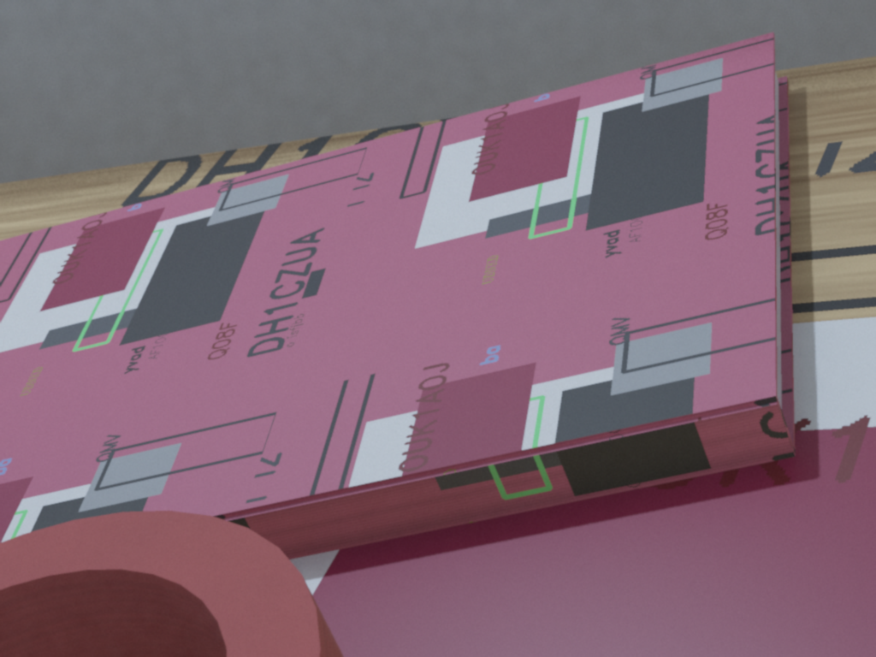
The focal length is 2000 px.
From where this photo was taken, how far away is point x=89, y=597 in cm?
Answer: The camera sees point x=89, y=597 at a depth of 30.2 cm.
Check if point x=659, y=126 is closer to camera than point x=286, y=567. Write 1 for yes and 0 for no.
Answer: 0
Of point x=493, y=429 and point x=730, y=148, which has the smaller depth?
Answer: Comparing how far point x=493, y=429 and point x=730, y=148 are from the camera, the nearer is point x=493, y=429.
Given 58 cm, is point x=748, y=246 nearer the camera than that? Write 1 for yes and 0 for no.
Answer: 1
I'd like to know the distance between point x=730, y=148 and point x=89, y=597. Measure in cm.
Answer: Between point x=730, y=148 and point x=89, y=597, the distance is 17.6 cm.
Point x=394, y=338 is how far from the camera in cm?
Answer: Looking through the camera, point x=394, y=338 is about 39.7 cm away.
